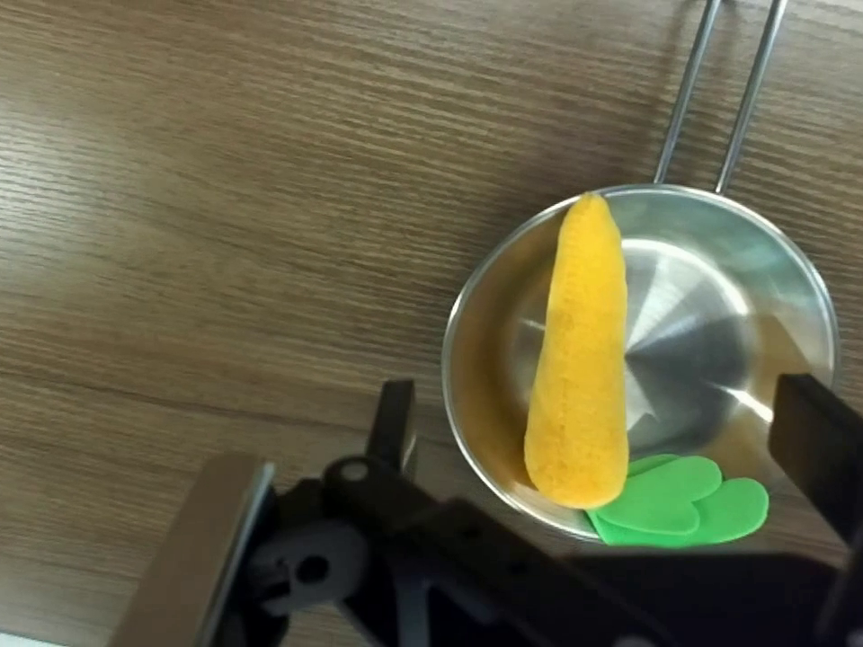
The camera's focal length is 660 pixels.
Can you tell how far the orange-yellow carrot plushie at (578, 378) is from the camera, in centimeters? 19.6 cm
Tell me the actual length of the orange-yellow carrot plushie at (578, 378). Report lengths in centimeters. 9.5 cm
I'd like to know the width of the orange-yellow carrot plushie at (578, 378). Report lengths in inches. 1.0 in
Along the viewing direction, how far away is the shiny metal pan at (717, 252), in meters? 0.238 m
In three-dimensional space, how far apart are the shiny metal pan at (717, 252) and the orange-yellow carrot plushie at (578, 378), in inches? 3.2 in
